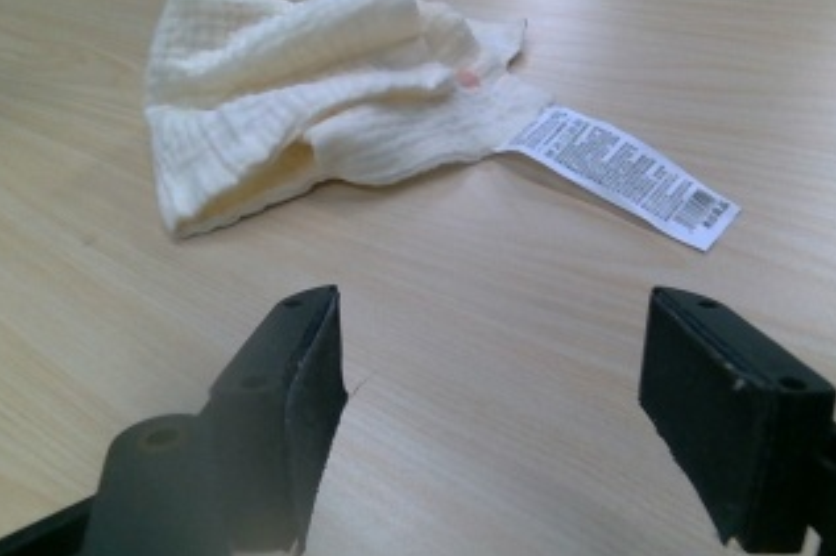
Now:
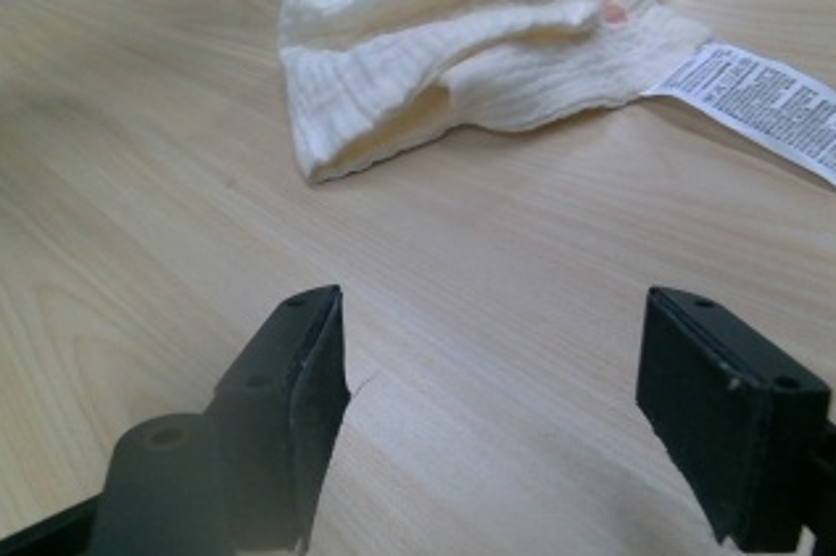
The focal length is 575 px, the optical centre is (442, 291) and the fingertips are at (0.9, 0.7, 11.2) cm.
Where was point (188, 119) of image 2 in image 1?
[46, 178]
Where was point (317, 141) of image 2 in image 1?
[182, 197]
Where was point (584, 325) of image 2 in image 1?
[442, 363]
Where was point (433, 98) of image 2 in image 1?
[298, 155]
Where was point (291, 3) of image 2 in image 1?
[156, 64]
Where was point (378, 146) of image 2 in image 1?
[245, 201]
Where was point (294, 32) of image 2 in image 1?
[159, 92]
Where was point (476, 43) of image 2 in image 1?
[337, 103]
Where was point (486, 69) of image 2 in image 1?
[347, 127]
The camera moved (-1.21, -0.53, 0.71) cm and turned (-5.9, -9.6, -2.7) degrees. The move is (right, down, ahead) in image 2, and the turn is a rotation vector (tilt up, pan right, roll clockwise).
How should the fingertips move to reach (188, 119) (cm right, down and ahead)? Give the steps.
Same point in image 1: (46, 178)
Lens distortion: small, but the parallax is too slight for a reliable depth
Estimated depth ≈ 27.6 cm
Right of the camera = (x - centre x) * depth / focal length = (188 - 442) * 27.6 / 575 = -12.2 cm
Down from the camera = (y - centre y) * depth / focal length = (119 - 291) * 27.6 / 575 = -8.3 cm
From the fingertips = (right, down, depth) - fingertips = (-12.2, -8.3, 27.6) - (0.9, 0.7, 11.2) = (-13.1, -9.0, 16.4) cm
Between the fingers? no
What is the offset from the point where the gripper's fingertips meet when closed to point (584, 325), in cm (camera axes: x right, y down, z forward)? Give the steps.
Same point in image 1: (442, 363)
Lens distortion: small
Corrected for the turn = (442, 363) rotated by (5.9, 9.6, 2.7) degrees = (537, 306)
Disparity in x = 537 - 584 = -47 px
Pixels from centre = 537 - 442 = 95 px
Depth = (focal length * move right - pixels from centre * move ahead) / disparity = (575 * (-1.21) - 95 * 0.71) / (-47) = (-695.75 - 67.45) / (-47) = -763.2 / (-47) = 16.2 cm
Right of the camera = (x - centre x) * depth / focal length = (584 - 442) * 16.2 / 575 = 4.0 cm
Down from the camera = (y - centre y) * depth / focal length = (325 - 291) * 16.2 / 575 = 1.0 cm
From the fingertips = (right, down, depth) - fingertips = (4.0, 1.0, 16.2) - (0.9, 0.7, 11.2) = (3.1, 0.3, 5.0) cm
Between the fingers? no
